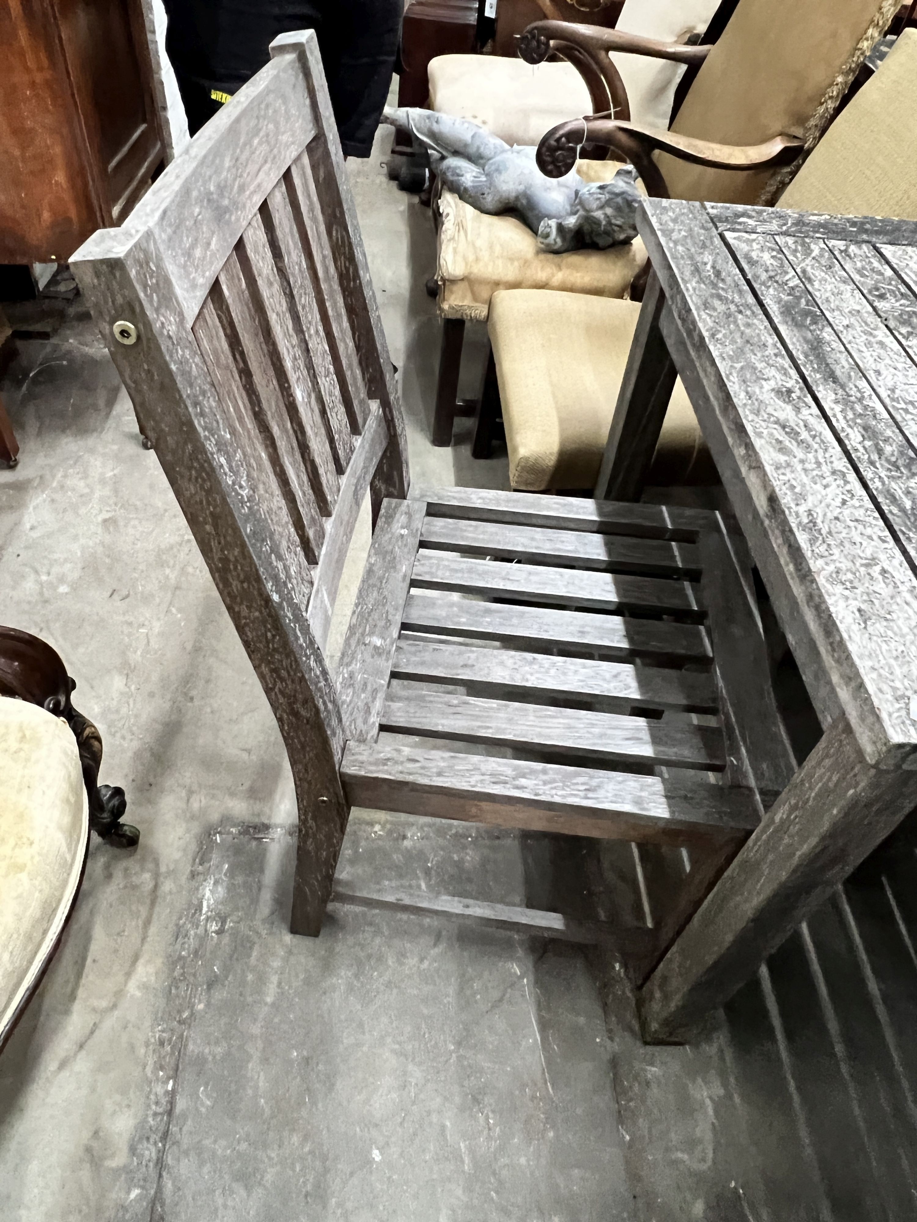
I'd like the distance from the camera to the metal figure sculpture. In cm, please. 179
